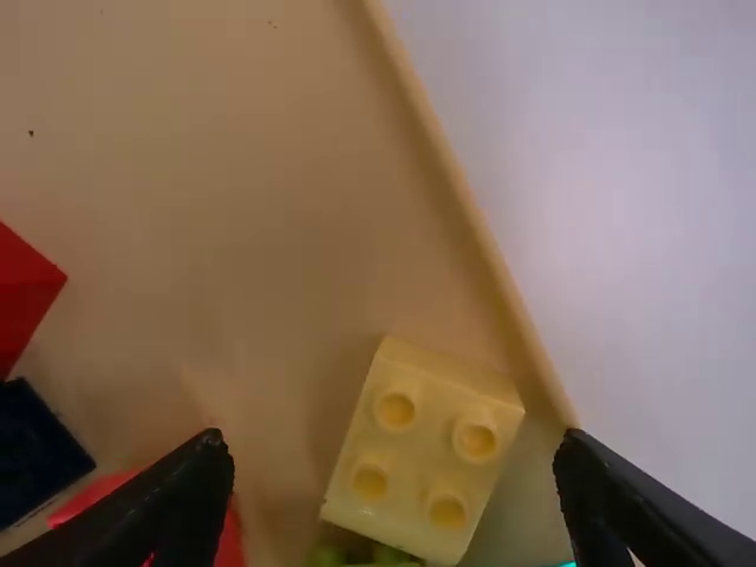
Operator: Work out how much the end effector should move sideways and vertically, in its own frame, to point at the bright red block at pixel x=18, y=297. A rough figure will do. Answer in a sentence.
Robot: To center the bright red block at pixel x=18, y=297 on the tool axis, the gripper moves 89mm to the left and 23mm up.
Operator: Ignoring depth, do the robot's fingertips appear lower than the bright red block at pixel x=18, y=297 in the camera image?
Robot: Yep.
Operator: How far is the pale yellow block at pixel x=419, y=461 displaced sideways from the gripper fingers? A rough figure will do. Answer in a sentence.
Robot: With respect to the gripper tips, the lateral displacement of the pale yellow block at pixel x=419, y=461 is 6mm to the right.
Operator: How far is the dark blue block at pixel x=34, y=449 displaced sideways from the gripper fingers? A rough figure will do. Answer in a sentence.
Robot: With respect to the gripper tips, the lateral displacement of the dark blue block at pixel x=34, y=449 is 87mm to the left.
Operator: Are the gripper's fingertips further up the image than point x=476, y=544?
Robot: Yep.
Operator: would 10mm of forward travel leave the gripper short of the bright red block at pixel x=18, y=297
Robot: yep
